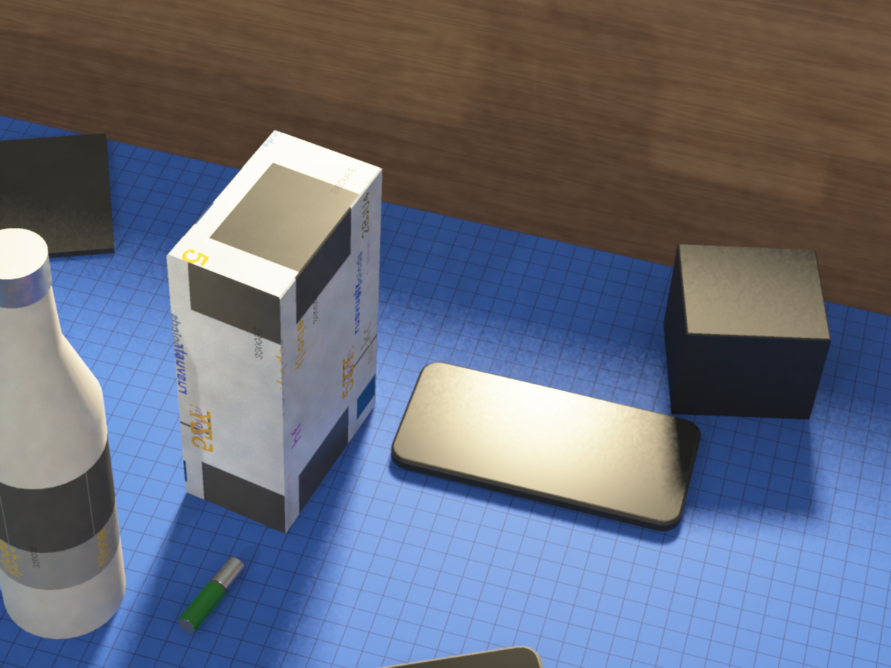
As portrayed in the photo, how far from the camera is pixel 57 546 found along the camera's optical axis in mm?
894

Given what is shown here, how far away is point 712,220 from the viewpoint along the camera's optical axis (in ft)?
4.434

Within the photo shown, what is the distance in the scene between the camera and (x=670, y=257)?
1387mm

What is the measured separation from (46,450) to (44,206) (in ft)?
1.098

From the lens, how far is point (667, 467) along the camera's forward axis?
102.7 cm

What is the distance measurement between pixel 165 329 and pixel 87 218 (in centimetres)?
10.0

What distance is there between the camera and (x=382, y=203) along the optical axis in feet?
3.842

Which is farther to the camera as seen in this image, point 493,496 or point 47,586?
point 493,496

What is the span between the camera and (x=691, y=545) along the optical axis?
3.289ft

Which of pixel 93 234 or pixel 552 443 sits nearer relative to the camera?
pixel 552 443

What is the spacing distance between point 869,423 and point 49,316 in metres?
0.473

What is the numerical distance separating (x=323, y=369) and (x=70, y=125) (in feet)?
1.884

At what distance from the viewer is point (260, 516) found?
994mm

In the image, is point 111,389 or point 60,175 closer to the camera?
point 111,389

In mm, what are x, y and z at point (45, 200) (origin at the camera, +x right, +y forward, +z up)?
(-237, 1154, 79)

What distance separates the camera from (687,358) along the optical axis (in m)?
1.031

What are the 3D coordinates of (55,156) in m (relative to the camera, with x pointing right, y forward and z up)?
(-0.237, 1.181, 0.108)

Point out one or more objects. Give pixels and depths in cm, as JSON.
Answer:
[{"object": "phone", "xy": [548, 446], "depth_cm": 103.3}]
